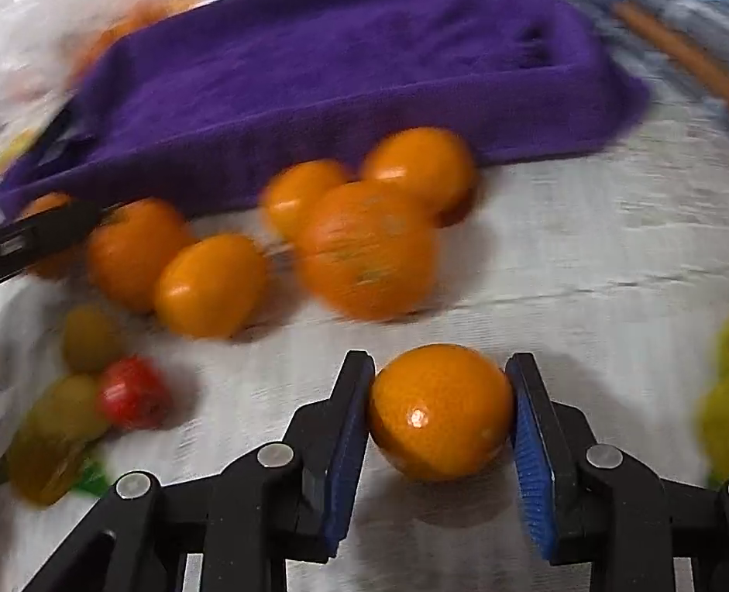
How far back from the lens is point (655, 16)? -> 158 millimetres
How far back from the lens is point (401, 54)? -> 235 millimetres
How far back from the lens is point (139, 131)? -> 266 millimetres
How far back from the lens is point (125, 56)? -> 323 millimetres
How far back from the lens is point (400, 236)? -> 130 millimetres
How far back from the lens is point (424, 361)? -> 102 millimetres
